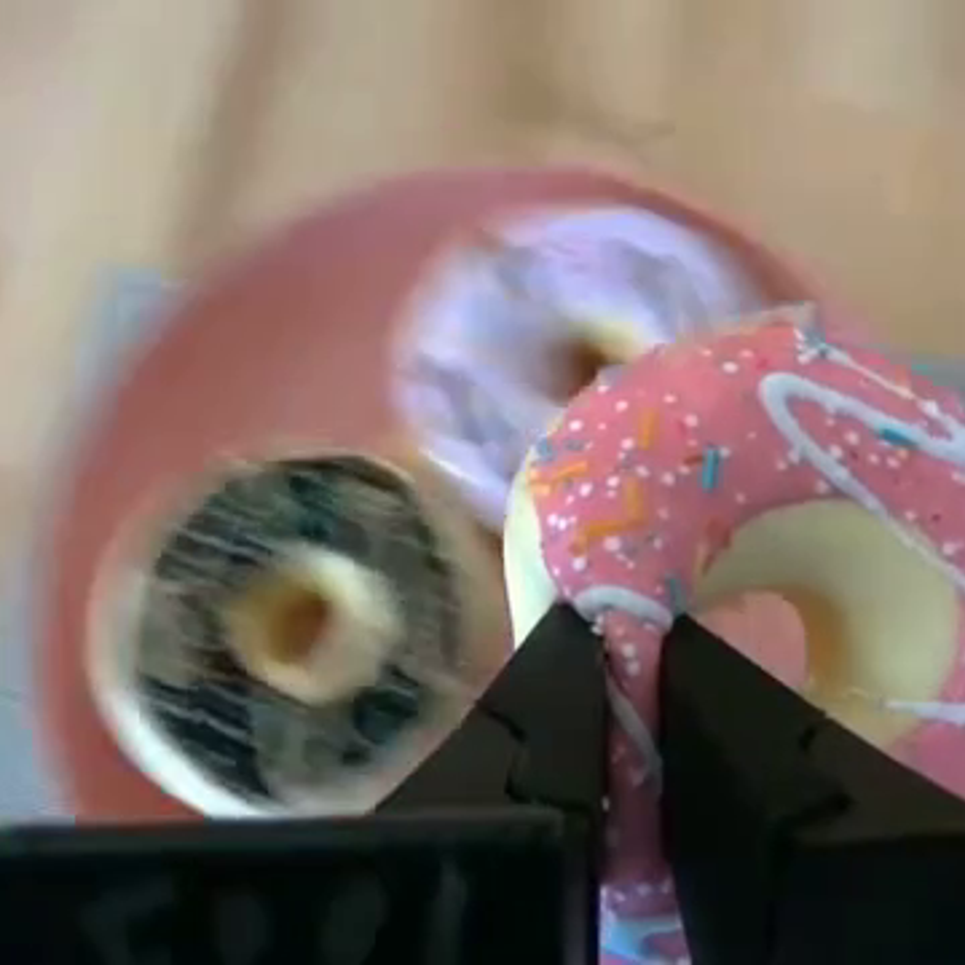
how far is the pink-iced donut @ column 816, row 537 off the gripper line vertically in the hand cam
Report lengths in centimetres. Reply in plain English.
1.3 cm up in the tool frame.

which way to nudge the arm for the pink-iced donut @ column 816, row 537, left or right
Reply in plain English.
Easy: right.

